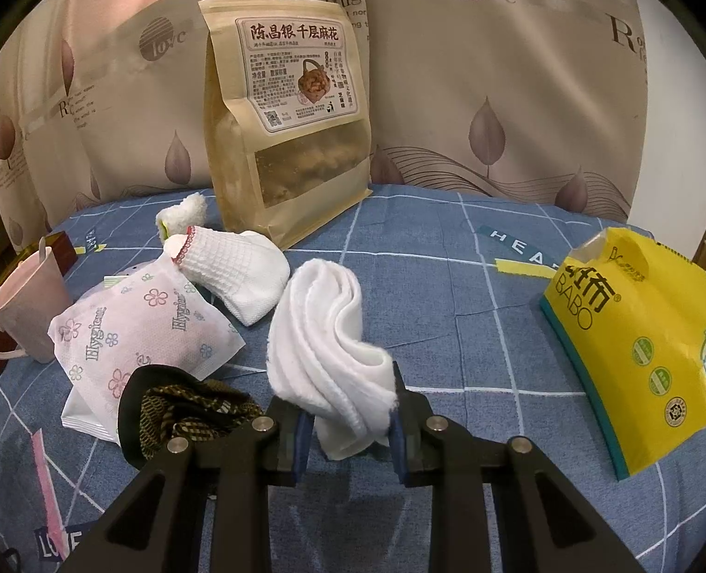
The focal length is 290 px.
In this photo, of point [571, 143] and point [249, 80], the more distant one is point [571, 143].
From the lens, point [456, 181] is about 0.36 meters away.
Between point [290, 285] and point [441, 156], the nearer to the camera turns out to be point [290, 285].
